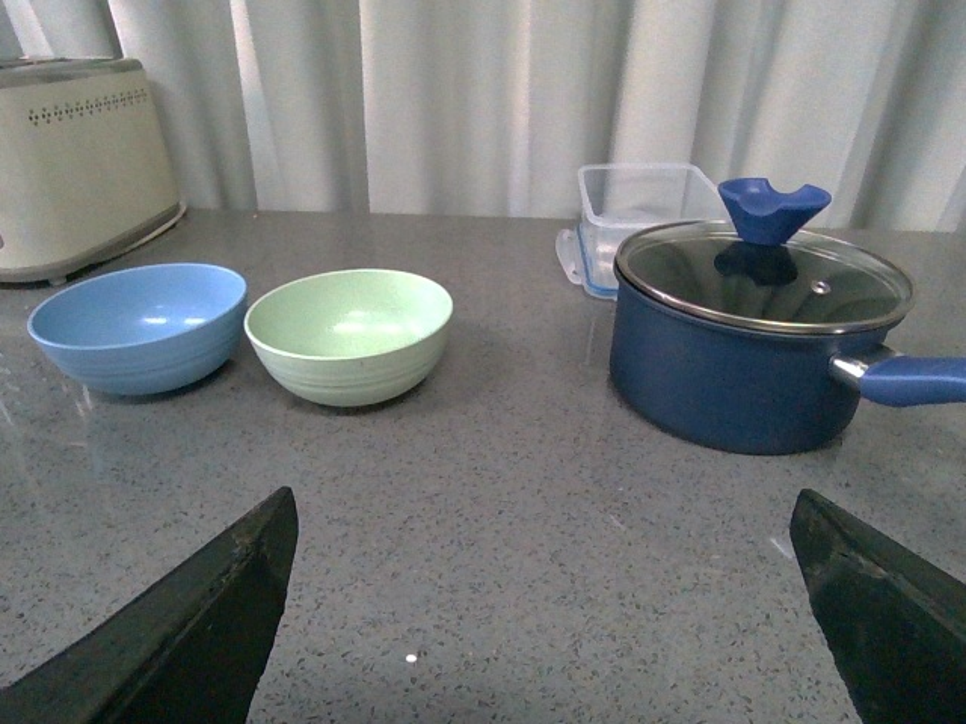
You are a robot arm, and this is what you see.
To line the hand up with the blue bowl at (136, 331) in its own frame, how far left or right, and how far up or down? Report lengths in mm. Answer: 272 mm left and 132 mm down
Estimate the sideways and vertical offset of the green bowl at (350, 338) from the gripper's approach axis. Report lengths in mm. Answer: 108 mm left and 136 mm down
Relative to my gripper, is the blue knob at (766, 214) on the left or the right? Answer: right
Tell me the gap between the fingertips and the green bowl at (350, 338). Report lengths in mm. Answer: approx. 369 mm
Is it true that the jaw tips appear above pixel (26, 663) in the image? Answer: yes
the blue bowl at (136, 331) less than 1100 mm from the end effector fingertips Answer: yes
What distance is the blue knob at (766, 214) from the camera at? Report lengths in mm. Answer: approx. 333 mm
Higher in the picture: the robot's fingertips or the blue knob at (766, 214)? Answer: the blue knob at (766, 214)
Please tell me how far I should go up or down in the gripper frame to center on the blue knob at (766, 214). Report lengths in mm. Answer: 22 mm down
